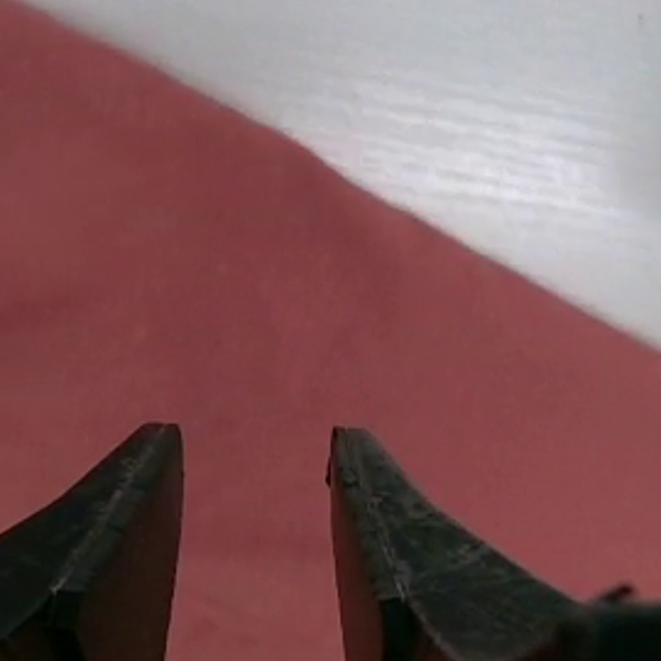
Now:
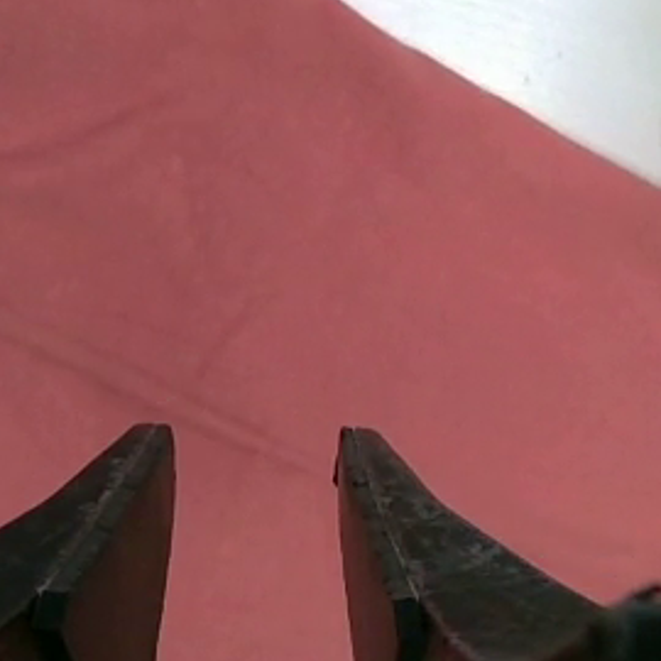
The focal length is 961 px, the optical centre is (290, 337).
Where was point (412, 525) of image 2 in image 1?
on the gripper
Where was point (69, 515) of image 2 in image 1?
on the gripper
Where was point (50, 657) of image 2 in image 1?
on the gripper
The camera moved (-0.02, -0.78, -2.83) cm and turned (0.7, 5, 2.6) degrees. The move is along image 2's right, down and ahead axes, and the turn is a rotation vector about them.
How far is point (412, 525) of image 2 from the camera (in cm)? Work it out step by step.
In image 1: it moves with the camera, so can't triangulate
Estimated depth ≈ 10.4 cm
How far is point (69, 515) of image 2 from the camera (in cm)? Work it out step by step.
In image 1: it moves with the camera, so can't triangulate
Estimated depth ≈ 10.7 cm
